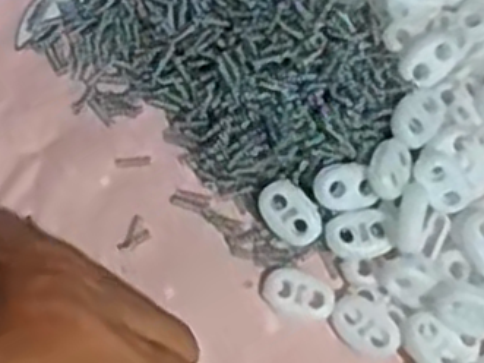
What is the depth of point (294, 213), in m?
0.310
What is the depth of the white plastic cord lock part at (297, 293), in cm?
31.0
